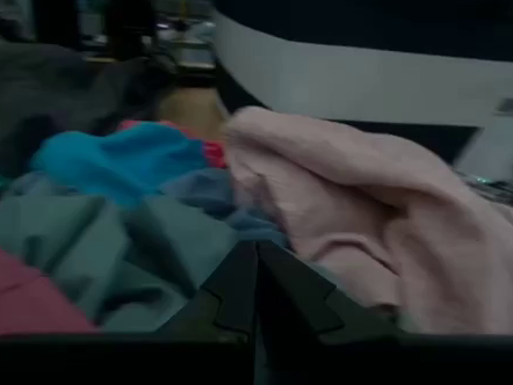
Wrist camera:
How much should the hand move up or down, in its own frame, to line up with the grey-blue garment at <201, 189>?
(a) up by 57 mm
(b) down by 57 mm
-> (b) down by 57 mm
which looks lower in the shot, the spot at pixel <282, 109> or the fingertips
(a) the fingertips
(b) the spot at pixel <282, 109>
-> (a) the fingertips
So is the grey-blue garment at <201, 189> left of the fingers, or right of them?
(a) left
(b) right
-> (a) left
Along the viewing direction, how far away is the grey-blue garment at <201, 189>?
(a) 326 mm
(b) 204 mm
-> (a) 326 mm
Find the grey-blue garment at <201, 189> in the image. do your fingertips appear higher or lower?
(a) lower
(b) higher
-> (a) lower
